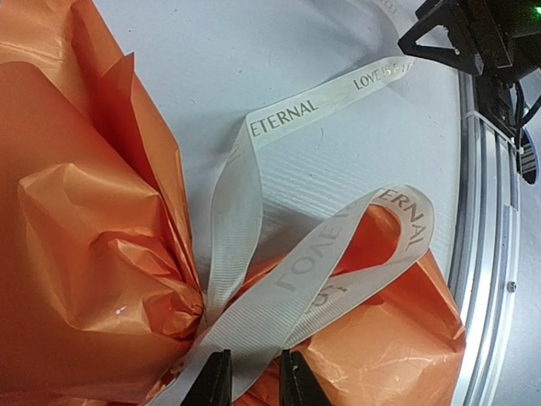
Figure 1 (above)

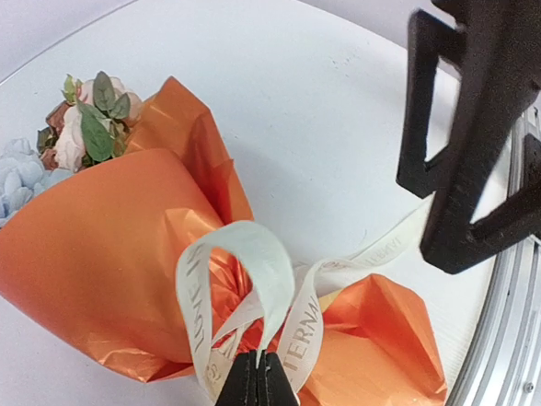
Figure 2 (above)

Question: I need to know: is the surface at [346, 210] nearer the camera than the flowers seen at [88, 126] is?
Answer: no

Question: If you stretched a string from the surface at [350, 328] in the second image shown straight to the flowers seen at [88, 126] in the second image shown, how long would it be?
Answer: Around 254mm.

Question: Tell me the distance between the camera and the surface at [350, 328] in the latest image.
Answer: Maybe 203mm.

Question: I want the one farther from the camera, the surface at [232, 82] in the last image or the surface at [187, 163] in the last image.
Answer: The surface at [232, 82] in the last image is deeper.

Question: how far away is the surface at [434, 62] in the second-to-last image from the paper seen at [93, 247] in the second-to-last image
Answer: It's about 369mm.

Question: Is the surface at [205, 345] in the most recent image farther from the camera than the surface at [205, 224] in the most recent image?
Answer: no

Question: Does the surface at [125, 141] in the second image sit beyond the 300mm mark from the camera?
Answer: no

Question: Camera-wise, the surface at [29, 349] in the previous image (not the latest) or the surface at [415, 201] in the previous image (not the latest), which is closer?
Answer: That's the surface at [29, 349] in the previous image (not the latest).

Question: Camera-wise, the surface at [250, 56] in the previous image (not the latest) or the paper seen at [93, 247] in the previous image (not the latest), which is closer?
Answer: It looks like the paper seen at [93, 247] in the previous image (not the latest) is nearer.

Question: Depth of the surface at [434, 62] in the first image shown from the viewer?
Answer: 301mm, roughly.

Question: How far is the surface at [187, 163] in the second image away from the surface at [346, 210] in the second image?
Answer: That's roughly 151mm.

